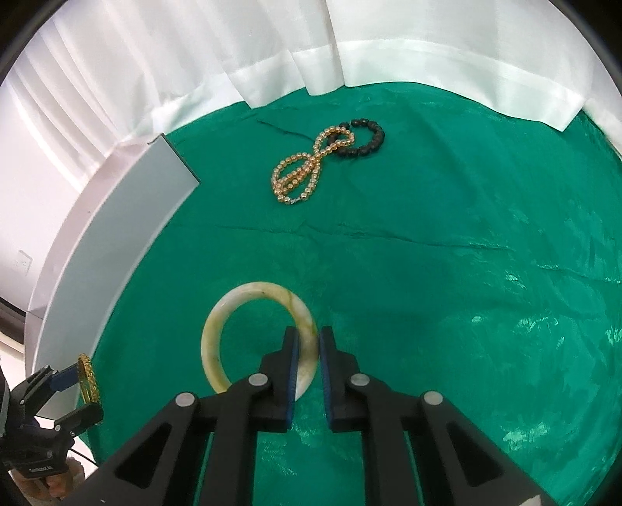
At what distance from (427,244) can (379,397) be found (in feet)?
0.429

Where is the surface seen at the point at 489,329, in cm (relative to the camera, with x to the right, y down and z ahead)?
(12.1, 4.0, 12.1)

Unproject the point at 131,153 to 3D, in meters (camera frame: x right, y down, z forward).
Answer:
(-0.267, -0.175, 0.255)

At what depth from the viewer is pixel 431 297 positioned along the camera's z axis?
0.476 feet

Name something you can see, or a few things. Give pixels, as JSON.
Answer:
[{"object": "smooth jade-like bangle", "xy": [259, 337]}]

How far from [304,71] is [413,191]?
0.982ft

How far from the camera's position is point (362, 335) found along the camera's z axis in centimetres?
15.0

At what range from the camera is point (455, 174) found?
0.181 metres

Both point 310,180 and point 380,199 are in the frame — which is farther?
point 310,180

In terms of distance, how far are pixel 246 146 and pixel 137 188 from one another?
167 millimetres

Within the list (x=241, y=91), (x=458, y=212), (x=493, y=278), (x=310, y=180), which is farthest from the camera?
(x=241, y=91)

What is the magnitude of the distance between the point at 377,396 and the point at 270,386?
3.7cm

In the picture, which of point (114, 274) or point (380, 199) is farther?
point (114, 274)

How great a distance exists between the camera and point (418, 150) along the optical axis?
0.209m

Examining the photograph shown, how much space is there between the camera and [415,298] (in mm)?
149

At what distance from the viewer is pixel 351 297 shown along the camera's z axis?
0.164m

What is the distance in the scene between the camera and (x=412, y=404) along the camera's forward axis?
68 mm

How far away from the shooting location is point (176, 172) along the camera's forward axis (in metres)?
0.260
